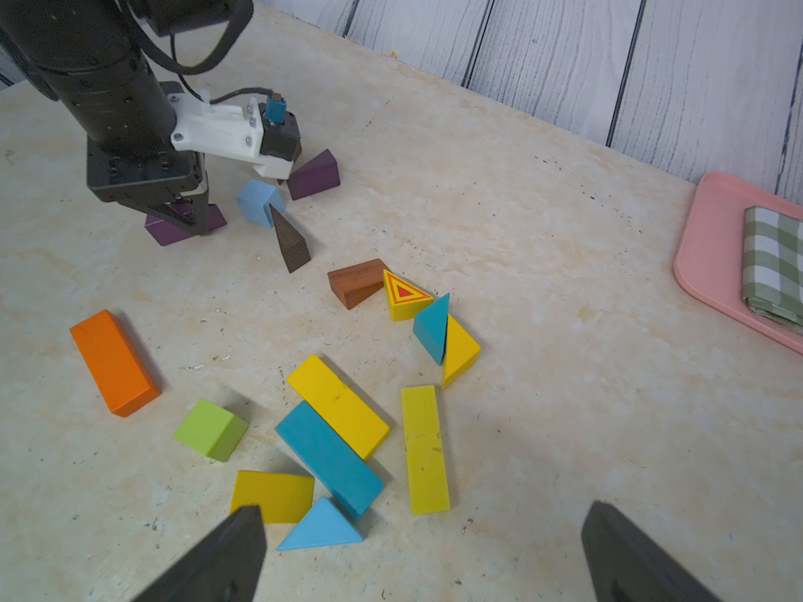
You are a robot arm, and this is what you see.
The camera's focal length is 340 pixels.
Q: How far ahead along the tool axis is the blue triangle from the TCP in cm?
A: 7.4
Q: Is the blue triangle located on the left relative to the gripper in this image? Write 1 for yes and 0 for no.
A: 1
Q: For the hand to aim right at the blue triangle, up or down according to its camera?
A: down
